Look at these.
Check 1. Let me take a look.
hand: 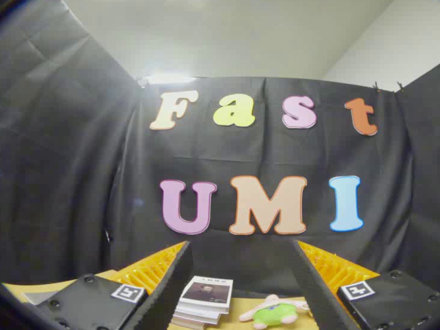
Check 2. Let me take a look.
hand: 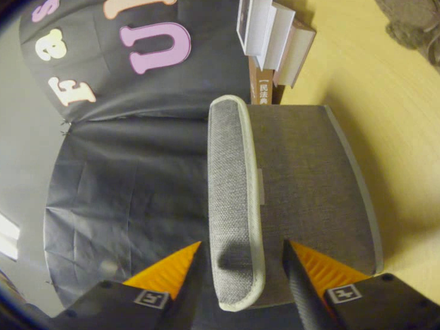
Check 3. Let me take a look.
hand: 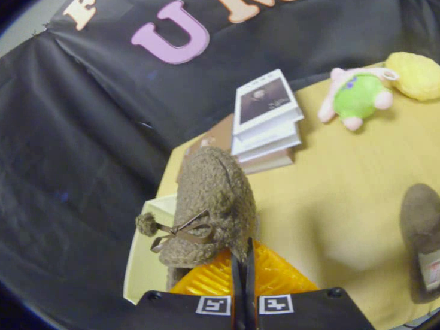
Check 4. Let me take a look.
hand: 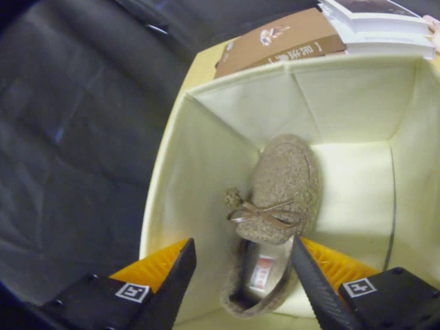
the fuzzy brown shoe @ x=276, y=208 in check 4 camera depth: 16.6 centimeters.
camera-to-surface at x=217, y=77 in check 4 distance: 38.8 centimeters.
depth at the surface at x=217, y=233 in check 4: 19.2 centimeters.
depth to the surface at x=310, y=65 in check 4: 10.4 centimeters.
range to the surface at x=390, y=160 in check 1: 75.2 centimeters.
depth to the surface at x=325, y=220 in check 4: 19.1 centimeters.
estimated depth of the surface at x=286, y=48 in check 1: 214.3 centimeters.
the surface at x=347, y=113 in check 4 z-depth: 14.2 centimeters.
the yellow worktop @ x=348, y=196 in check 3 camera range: 29.4 centimeters.
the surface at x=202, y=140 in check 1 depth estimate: 114.2 centimeters.
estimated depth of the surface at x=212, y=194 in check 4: 19.1 centimeters.
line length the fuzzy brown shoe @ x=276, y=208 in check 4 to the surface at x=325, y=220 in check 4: 7.7 centimeters.
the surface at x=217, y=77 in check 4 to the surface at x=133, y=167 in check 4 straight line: 41.5 centimeters.
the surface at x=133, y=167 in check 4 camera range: 60.4 centimeters.
